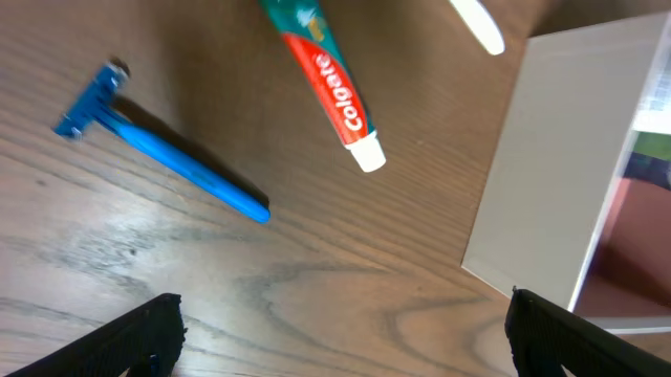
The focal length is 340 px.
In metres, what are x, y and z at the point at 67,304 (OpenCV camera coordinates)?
(-0.149, 0.064, 0.186)

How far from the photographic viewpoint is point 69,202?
0.176 metres

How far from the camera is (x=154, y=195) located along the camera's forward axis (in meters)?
0.190

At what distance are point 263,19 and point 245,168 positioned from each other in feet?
0.278

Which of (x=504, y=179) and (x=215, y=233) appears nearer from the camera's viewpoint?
(x=215, y=233)

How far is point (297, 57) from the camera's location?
191 mm

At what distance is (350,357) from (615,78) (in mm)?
258

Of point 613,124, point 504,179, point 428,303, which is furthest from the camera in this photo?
point 428,303

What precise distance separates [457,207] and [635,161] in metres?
0.117

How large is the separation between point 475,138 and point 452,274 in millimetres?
114

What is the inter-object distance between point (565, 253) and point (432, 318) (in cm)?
12.4

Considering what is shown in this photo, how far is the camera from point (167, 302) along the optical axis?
88mm

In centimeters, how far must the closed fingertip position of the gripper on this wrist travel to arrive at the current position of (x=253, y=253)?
13.5

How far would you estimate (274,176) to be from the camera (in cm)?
21.2

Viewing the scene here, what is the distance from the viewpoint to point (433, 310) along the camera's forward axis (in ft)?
0.941

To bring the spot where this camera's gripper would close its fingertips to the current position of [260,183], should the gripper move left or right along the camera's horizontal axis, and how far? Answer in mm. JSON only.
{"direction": "left", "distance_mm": 46}

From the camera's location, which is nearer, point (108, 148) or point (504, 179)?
point (108, 148)

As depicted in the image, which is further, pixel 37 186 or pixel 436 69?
pixel 436 69

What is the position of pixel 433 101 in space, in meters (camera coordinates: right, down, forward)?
(0.068, -0.063, 0.241)

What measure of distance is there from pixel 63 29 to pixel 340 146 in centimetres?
15.3

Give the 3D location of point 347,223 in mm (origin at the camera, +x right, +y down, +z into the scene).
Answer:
(7, 24, 238)

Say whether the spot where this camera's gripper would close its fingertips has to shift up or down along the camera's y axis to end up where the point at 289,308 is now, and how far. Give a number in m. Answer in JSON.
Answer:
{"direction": "down", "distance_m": 0.049}

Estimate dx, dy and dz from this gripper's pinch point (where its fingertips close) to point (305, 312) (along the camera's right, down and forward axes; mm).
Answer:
(-22, 54, 147)

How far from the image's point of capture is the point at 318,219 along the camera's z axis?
0.229 metres

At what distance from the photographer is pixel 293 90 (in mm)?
204

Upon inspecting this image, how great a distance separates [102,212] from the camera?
182mm

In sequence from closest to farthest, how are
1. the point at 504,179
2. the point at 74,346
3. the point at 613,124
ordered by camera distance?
the point at 74,346, the point at 613,124, the point at 504,179
